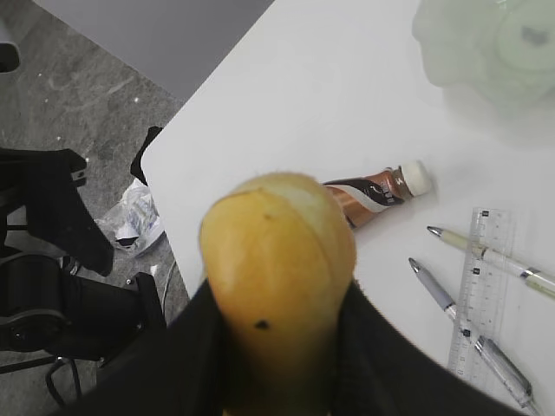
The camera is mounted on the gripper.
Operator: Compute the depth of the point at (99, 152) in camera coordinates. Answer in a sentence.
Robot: The photo places the point at (99, 152) at a depth of 232cm.
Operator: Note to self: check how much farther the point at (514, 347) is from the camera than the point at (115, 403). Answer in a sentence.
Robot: Taking the point at (115, 403) as the reference, the point at (514, 347) is farther away by 27cm.
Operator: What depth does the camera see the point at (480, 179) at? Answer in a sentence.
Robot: Measured from the camera, the point at (480, 179) is 39cm away.
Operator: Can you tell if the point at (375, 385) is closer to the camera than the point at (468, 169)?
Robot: yep
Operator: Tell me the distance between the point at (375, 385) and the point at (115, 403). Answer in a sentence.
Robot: The direct distance between the point at (375, 385) and the point at (115, 403) works out to 4cm.
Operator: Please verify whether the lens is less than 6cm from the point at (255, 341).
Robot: nope
